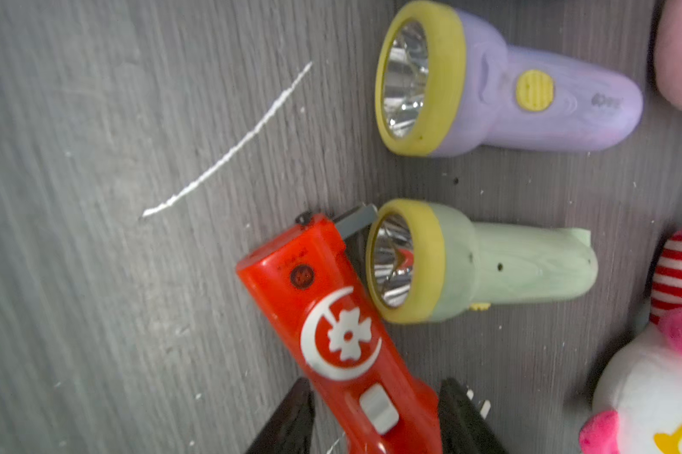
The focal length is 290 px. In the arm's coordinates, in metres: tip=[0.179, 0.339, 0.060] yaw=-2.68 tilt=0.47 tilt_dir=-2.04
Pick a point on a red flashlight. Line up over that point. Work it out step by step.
Red flashlight: at (342, 337)
Going straight down, the gripper lands at: (375, 374)
Offset right in the image ≈ -0.011 m
Offset up in the image ≈ 0.016 m
Image right, in the arm's axes = (cos(yaw), sin(yaw)) = (cos(-2.68), sin(-2.68)) = (-0.895, -0.445)
Image up, in the arm's axes = (-sin(yaw), cos(yaw)) = (0.445, -0.895)
Move = offset right × image right + offset up × image up = -0.011 × (-0.895, -0.445) + 0.016 × (0.445, -0.895) = (0.017, -0.009) m
Goal = tip + move = (0.179, 0.339) + (0.017, -0.009) = (0.196, 0.330) m
Distance to move = √(0.017² + (-0.009)²) = 0.019 m
Lined up before the move (within 0.02 m)? 0.019 < 0.02, so yes
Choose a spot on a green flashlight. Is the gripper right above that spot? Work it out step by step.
Green flashlight: at (477, 260)
Going straight down, the gripper lands at: (375, 374)
Offset right in the image ≈ 0.034 m
Offset up in the image ≈ 0.038 m
Image right, in the arm's axes = (cos(yaw), sin(yaw)) = (cos(-2.68), sin(-2.68)) = (-0.895, -0.445)
Image up, in the arm's axes = (-sin(yaw), cos(yaw)) = (0.445, -0.895)
Move = offset right × image right + offset up × image up = 0.034 × (-0.895, -0.445) + 0.038 × (0.445, -0.895) = (-0.014, -0.049) m
Goal = tip + move = (0.179, 0.339) + (-0.014, -0.049) = (0.165, 0.290) m
Distance to move = √((-0.014)² + (-0.049)²) = 0.051 m
Lined up (within 0.02 m)? 0.051 ≥ 0.02, so no
